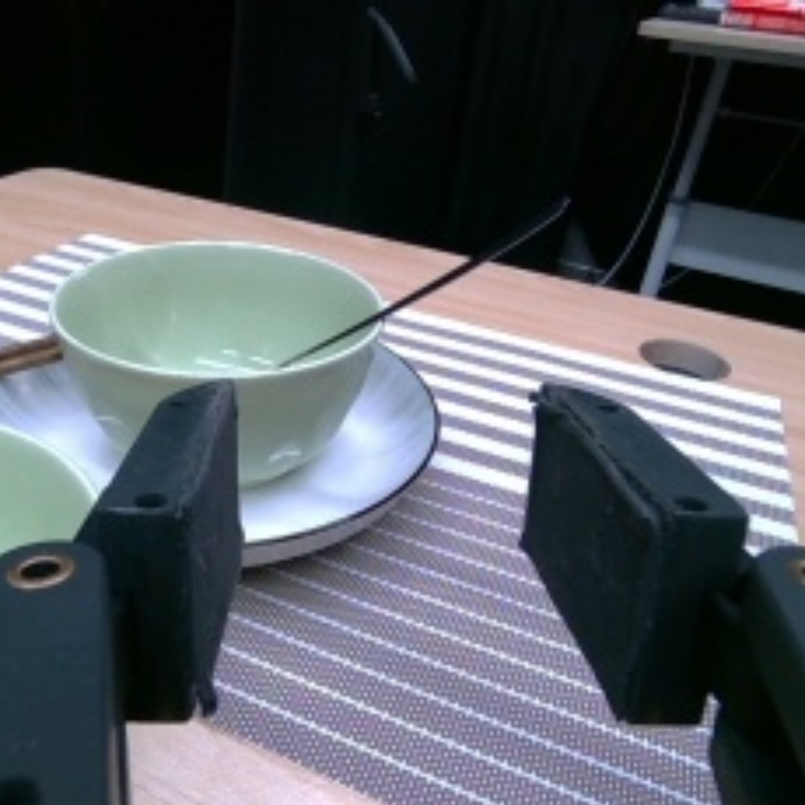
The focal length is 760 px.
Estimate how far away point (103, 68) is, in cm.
140.5
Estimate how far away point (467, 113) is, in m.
2.001
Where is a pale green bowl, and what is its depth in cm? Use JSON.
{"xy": [183, 313], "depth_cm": 33.4}
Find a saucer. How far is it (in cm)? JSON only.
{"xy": [327, 498], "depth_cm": 29.1}
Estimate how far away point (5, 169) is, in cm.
137.5
